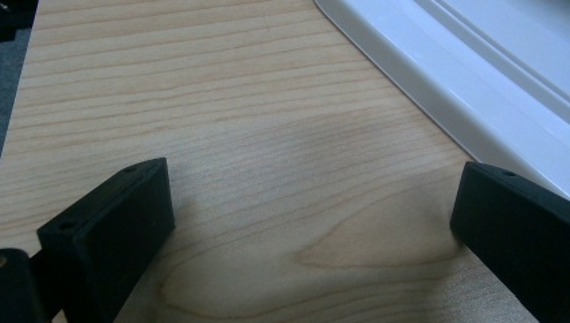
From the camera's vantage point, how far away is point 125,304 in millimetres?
85

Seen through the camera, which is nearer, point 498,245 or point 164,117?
point 498,245

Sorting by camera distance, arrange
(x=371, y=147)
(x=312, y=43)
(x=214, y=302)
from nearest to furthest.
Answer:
(x=214, y=302) < (x=371, y=147) < (x=312, y=43)

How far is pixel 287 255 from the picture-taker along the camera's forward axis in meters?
0.09

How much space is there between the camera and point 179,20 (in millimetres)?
137

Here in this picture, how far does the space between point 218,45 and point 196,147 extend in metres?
0.05

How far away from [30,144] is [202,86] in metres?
0.07

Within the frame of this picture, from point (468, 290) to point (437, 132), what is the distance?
0.06 meters

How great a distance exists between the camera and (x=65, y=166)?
4.09 inches

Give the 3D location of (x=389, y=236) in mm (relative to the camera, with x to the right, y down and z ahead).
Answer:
(35, 25, 96)

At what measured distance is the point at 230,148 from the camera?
10.9cm

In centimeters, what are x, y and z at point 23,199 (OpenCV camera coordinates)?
(-8.8, 1.3, 9.8)

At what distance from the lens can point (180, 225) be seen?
0.10m

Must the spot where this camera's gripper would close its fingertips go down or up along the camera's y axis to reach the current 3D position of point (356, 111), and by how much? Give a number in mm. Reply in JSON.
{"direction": "up", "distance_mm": 27}

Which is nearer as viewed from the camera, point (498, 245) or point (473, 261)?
point (498, 245)

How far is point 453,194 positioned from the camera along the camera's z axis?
0.10m

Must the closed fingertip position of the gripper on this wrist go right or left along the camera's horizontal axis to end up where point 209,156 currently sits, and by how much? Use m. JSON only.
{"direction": "left", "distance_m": 0.038}

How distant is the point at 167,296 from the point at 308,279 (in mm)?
43

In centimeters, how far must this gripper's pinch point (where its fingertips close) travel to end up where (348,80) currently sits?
4.6

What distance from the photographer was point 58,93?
118 millimetres

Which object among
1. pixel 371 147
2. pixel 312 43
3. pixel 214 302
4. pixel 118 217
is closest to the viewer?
pixel 118 217

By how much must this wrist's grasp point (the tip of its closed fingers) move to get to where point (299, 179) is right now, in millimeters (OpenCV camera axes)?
(-5, 0, -8)

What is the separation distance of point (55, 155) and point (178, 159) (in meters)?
0.04

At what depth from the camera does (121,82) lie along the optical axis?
0.395 feet

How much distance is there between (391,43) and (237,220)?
9.7 centimetres

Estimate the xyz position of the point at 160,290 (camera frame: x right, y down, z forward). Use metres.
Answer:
(-0.037, 0.039, 0.087)
